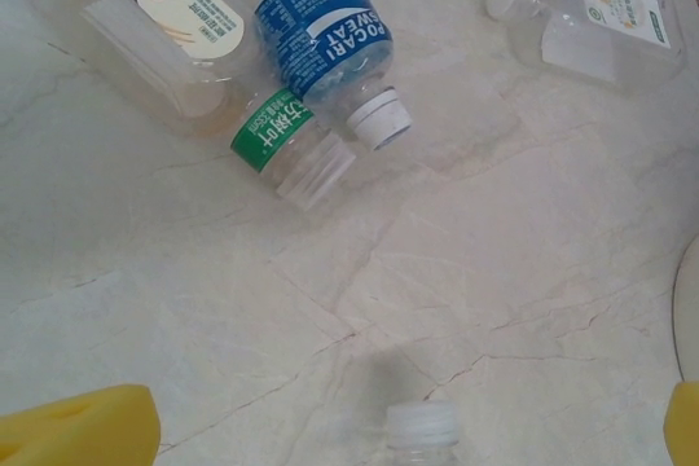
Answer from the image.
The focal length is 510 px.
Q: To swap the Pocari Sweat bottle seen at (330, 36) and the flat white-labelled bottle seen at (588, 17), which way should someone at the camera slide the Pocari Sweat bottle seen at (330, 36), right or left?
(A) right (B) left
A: A
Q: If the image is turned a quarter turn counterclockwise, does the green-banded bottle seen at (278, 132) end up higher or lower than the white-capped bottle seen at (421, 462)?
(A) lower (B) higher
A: A
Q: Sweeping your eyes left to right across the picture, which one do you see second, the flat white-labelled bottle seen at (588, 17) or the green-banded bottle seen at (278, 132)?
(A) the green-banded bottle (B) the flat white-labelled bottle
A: B
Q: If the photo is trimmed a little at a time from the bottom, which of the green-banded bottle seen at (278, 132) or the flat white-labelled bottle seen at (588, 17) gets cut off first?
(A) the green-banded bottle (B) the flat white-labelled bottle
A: A
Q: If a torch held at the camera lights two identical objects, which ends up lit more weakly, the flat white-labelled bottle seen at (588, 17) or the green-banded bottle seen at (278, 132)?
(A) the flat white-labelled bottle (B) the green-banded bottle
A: A
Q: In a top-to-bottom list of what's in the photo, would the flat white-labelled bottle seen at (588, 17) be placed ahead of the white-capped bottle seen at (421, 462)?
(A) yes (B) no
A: A
